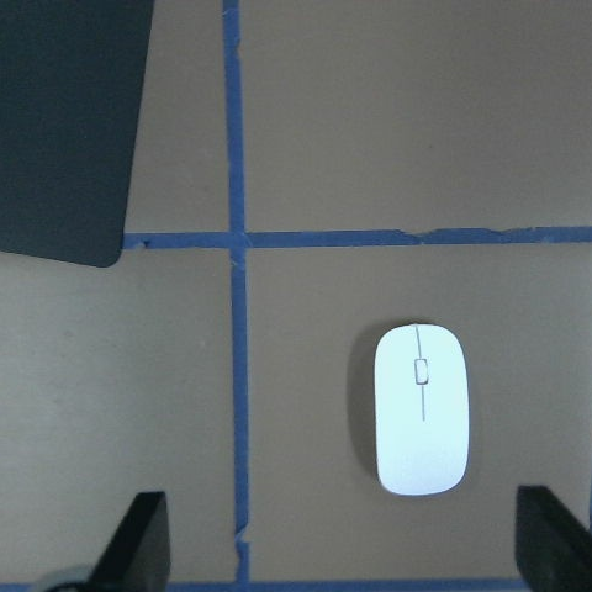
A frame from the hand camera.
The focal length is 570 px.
Q1. What's the forward offset of the mouse from the fingertips along the tool axis?
A1. Approximately 7.6 in.

Q2. How far left or right should I steer the arm to line up with the mouse?
A2. Right 2.5 in.

